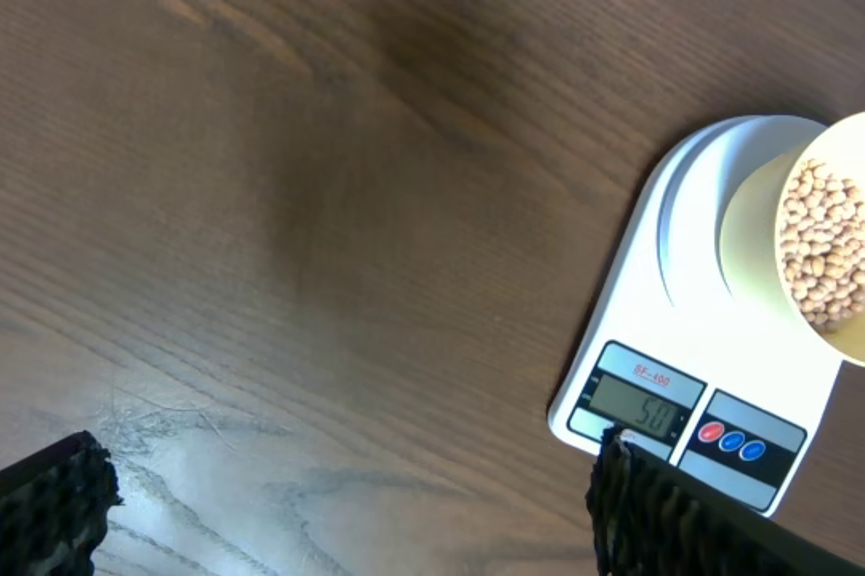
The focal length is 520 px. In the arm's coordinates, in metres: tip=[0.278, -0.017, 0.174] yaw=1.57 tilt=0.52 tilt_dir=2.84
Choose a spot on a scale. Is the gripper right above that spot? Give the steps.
Scale: at (692, 373)
Going straight down, the gripper lands at: (294, 366)
Offset right in the picture ≈ 0.218 m
Offset up in the picture ≈ -0.003 m
Picture right, in the arm's axes = (cos(yaw), sin(yaw)) = (cos(1.57), sin(1.57)) = (0.001, 1.000)
Picture up, in the arm's axes = (-sin(yaw), cos(yaw)) = (-1.000, 0.001)
Move = offset right * picture right + offset up * picture up = 0.218 * (0.001, 1.000) + (-0.003) * (-1.000, 0.001) = (0.003, 0.218) m
New position = tip + move = (0.278, -0.017) + (0.003, 0.218) = (0.281, 0.201) m
Distance to move = sqrt(0.003^2 + 0.218^2) = 0.218 m
Lined up (within 0.02 m)? 0.218 >= 0.02, so no
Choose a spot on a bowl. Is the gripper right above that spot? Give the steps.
Bowl: at (753, 218)
Going straight down, the gripper lands at: (294, 366)
Offset right in the picture ≈ 0.211 m
Offset up in the picture ≈ 0.076 m
Picture right, in the arm's axes = (cos(yaw), sin(yaw)) = (cos(1.57), sin(1.57)) = (0.001, 1.000)
Picture up, in the arm's axes = (-sin(yaw), cos(yaw)) = (-1.000, 0.001)
Move = offset right * picture right + offset up * picture up = 0.211 * (0.001, 1.000) + 0.076 * (-1.000, 0.001) = (-0.076, 0.211) m
New position = tip + move = (0.278, -0.017) + (-0.076, 0.211) = (0.202, 0.194) m
Distance to move = sqrt((-0.076)^2 + 0.211^2) = 0.224 m
Lined up (within 0.02 m)? 0.224 >= 0.02, so no
